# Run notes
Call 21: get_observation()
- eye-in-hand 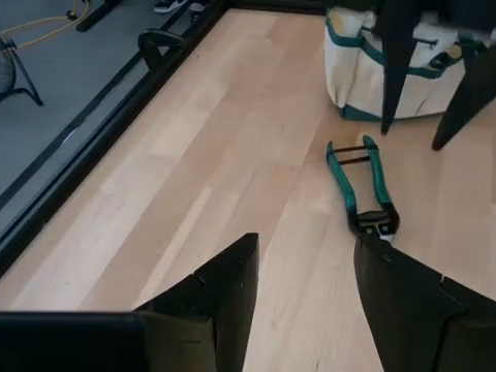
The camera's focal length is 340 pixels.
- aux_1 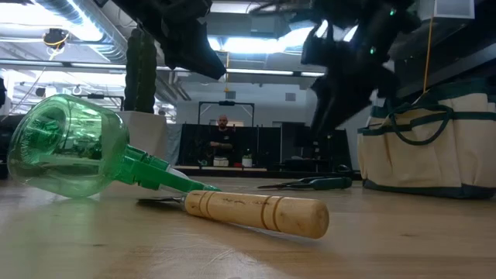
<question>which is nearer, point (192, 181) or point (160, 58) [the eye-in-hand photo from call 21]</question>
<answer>point (192, 181)</answer>
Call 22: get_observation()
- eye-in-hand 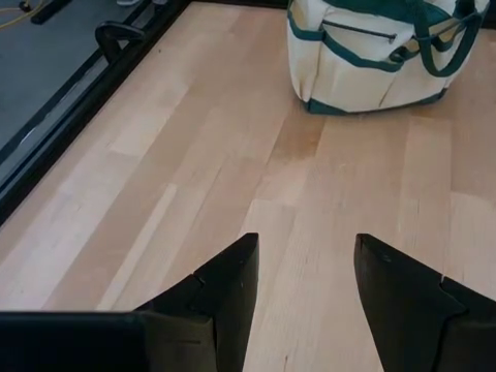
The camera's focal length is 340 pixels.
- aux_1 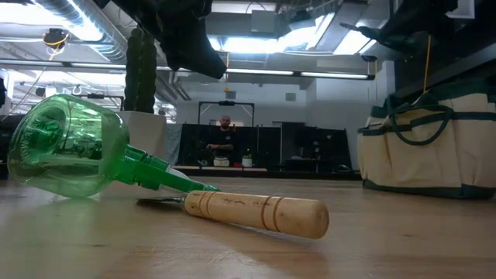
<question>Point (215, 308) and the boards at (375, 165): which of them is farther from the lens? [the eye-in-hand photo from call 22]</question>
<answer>boards at (375, 165)</answer>
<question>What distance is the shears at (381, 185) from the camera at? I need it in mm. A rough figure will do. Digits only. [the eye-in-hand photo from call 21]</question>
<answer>321</answer>
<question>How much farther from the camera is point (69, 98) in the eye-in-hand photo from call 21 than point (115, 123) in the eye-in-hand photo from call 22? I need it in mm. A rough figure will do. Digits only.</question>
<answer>1649</answer>
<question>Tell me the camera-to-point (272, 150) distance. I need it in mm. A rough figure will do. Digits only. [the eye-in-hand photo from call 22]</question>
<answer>374</answer>
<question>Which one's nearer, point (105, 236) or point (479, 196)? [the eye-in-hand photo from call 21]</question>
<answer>point (479, 196)</answer>
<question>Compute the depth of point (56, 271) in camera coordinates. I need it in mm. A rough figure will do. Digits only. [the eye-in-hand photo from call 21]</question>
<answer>340</answer>
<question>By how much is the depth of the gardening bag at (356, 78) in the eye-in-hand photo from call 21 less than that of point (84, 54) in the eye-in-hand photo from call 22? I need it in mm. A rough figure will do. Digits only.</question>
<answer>1822</answer>
